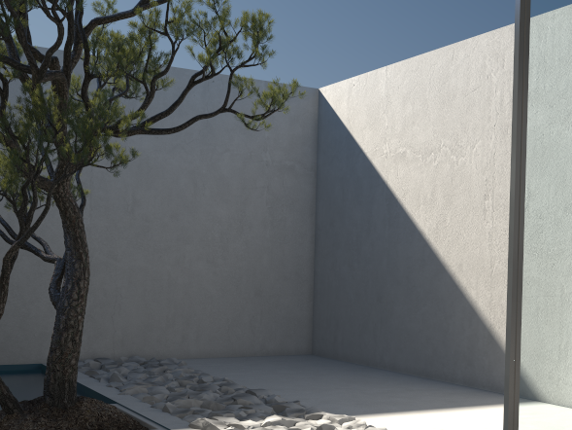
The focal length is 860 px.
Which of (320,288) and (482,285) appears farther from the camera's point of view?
(320,288)

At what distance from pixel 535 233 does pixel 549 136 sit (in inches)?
12.0

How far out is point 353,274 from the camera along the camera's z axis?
26.9 ft

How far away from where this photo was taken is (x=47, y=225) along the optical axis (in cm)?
771

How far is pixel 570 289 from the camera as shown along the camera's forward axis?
8.67ft

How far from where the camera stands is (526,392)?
2.54 m

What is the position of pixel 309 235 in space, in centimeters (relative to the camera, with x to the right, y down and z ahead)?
(24, 22, 890)

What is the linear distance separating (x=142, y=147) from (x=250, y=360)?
7.32 ft

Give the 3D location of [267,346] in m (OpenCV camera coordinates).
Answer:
(-0.19, 1.33, 8.63)

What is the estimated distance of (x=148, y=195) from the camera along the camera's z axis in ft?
26.7

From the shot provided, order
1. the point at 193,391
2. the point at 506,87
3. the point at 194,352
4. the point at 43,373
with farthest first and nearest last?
the point at 194,352 → the point at 43,373 → the point at 506,87 → the point at 193,391

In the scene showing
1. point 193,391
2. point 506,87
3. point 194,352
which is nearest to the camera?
point 193,391

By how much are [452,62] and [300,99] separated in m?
2.23

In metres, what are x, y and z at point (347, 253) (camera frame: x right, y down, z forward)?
(0.60, 0.37, 8.33)

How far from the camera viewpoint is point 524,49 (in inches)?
101

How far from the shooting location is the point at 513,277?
2.52 meters

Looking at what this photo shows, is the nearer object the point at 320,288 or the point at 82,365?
the point at 82,365

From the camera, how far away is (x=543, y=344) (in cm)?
258

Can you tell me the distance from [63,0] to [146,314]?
4.71 meters

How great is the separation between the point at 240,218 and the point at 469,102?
2.74 meters

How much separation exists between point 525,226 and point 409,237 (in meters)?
4.88

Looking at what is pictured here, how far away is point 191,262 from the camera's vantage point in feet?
27.3
